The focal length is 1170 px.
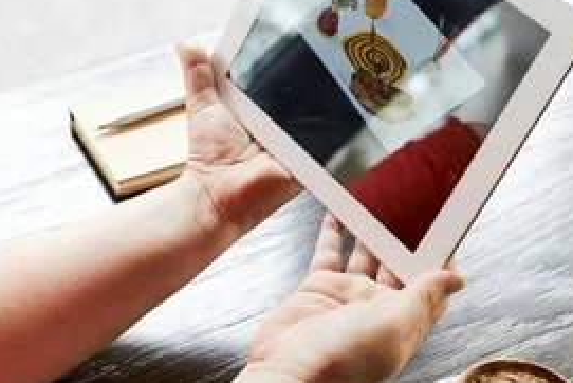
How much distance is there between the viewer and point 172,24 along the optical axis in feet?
7.96

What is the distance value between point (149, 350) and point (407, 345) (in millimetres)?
201

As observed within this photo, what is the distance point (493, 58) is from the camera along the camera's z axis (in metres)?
0.81

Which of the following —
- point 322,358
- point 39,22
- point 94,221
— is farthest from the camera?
point 39,22

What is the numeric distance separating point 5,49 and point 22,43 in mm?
37

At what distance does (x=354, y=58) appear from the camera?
0.88 meters

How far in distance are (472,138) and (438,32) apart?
8 centimetres

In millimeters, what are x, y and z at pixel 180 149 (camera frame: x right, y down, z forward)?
(-93, -37, 1027)

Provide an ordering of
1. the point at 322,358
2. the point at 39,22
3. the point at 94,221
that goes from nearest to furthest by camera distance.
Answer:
the point at 322,358 → the point at 94,221 → the point at 39,22

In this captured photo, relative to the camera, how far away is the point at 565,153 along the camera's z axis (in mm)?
1064

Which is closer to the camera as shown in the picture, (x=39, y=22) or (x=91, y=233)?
(x=91, y=233)

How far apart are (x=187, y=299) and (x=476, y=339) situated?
22cm

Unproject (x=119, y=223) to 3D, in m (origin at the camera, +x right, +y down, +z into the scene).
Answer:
(-0.13, 0.03, 0.92)

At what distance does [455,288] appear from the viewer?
2.71ft

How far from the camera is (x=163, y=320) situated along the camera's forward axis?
0.91 m

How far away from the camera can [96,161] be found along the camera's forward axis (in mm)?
1028

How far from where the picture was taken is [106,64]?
113 cm

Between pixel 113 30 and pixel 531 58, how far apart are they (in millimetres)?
1704

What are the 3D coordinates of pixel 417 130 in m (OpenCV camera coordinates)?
(0.09, -0.04, 0.85)

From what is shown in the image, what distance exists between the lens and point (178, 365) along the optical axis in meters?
0.87

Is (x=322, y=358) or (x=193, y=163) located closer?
(x=322, y=358)

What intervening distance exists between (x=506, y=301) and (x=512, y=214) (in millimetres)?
104
